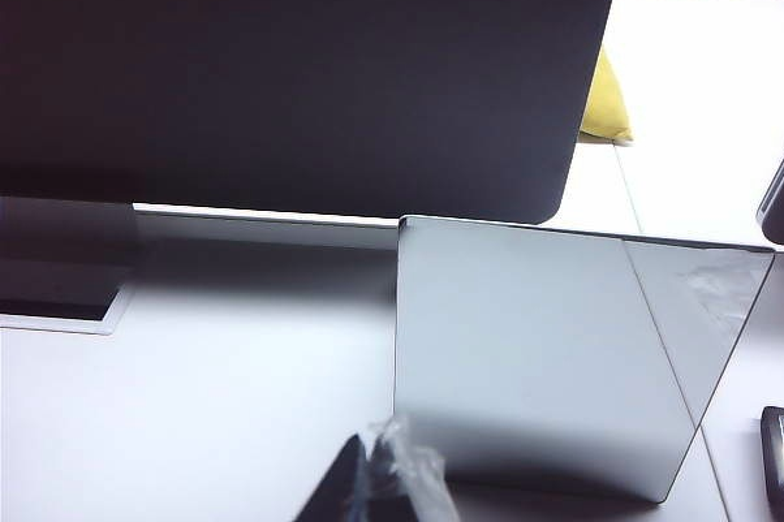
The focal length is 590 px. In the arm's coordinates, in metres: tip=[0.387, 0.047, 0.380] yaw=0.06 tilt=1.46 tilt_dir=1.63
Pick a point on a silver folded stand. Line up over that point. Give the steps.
Silver folded stand: pixel (547, 367)
Where the gripper would land: below the image
Error right in the image ≈ 0.082 m
Error up in the image ≈ 0.171 m
Image right, in the arm's axes = (cos(yaw), sin(yaw)) = (cos(0.06), sin(0.06)) = (0.998, 0.060)
Image up, in the arm's axes = (-sin(yaw), cos(yaw)) = (-0.060, 0.998)
Move = error right × image right + error up × image up = 0.082 × (0.998, 0.060) + 0.171 × (-0.060, 0.998) = (0.072, 0.176) m
Goal = tip + move = (0.387, 0.047) + (0.072, 0.176) = (0.459, 0.223) m
Length of the move = √(0.072² + 0.176²) = 0.190 m
Lined up before the move (within 0.02 m)? 0.190 ≥ 0.02, so no
